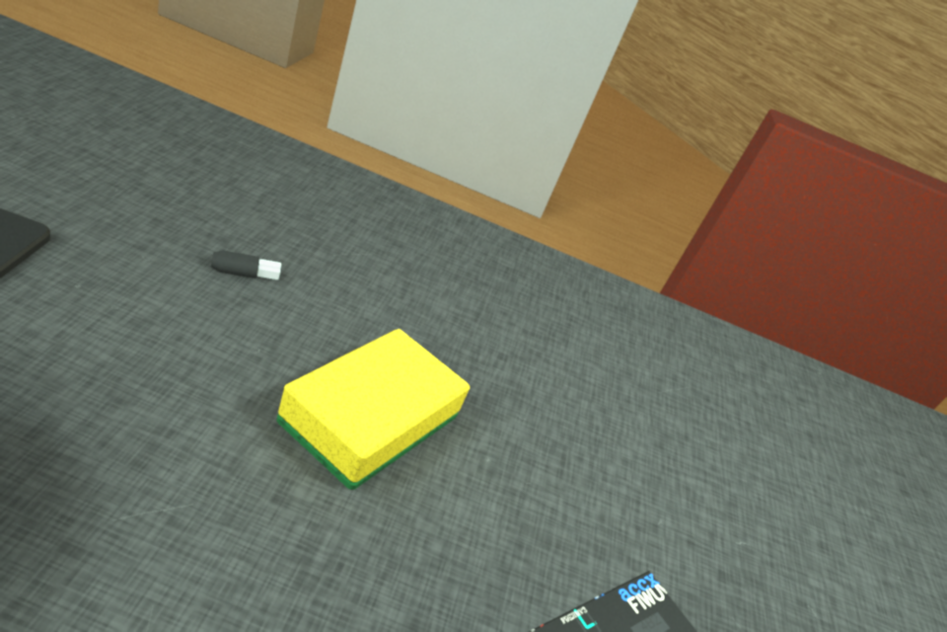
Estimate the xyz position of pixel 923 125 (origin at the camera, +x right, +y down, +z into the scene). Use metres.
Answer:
(1.861, -0.785, 3.027)

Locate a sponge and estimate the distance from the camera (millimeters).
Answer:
[371, 406], 417 millimeters

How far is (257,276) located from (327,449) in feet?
0.556

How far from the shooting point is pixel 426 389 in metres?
0.444

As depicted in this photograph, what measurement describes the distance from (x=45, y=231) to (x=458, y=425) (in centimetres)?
29.4

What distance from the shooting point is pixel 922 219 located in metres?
1.206

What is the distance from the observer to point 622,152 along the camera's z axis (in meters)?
3.472

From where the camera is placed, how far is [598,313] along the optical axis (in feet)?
2.096

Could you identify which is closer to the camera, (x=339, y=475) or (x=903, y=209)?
(x=339, y=475)

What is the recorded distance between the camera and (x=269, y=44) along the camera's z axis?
2.878 metres

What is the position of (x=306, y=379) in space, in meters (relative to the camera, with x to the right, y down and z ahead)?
(-0.095, 0.036, 0.417)

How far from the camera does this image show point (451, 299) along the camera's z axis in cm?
58.1

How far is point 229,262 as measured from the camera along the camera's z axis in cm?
50.7

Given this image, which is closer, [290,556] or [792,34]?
[290,556]

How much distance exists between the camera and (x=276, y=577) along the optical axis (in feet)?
1.150

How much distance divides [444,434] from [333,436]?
8.8cm

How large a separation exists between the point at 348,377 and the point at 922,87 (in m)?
3.366
